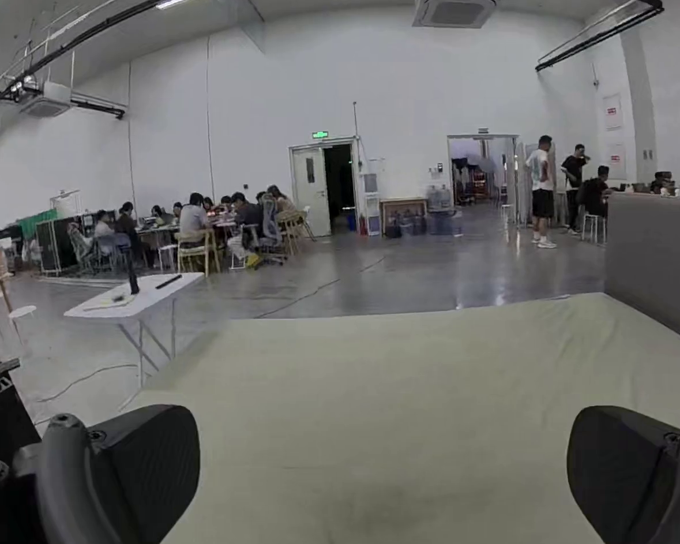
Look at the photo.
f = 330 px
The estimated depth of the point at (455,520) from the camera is 0.5 m.
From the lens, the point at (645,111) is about 4.6 m away.
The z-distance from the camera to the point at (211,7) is 5.2 m.
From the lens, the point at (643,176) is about 4.9 m away.
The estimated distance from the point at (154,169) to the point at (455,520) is 9.0 m.
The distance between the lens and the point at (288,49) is 6.4 m.
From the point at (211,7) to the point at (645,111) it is 10.1 m.
